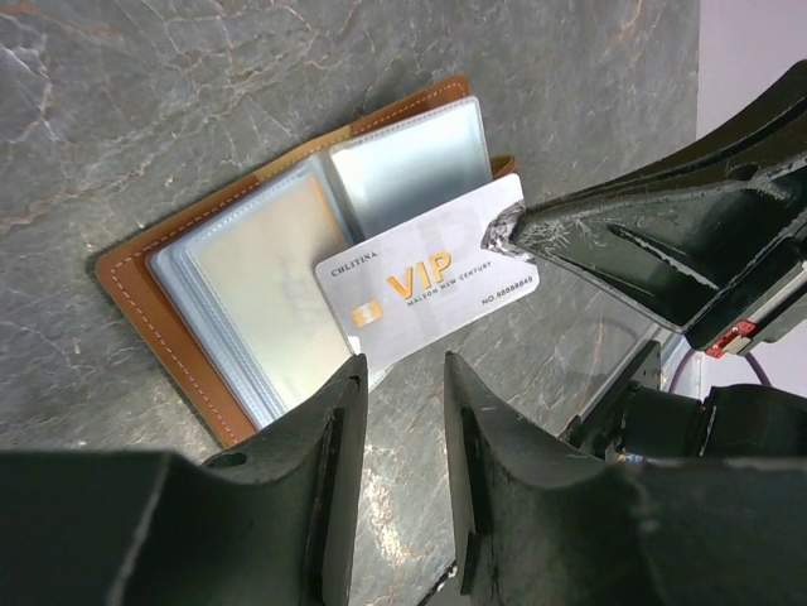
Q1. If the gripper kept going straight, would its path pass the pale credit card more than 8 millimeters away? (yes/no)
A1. yes

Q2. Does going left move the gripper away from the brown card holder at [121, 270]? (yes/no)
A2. no

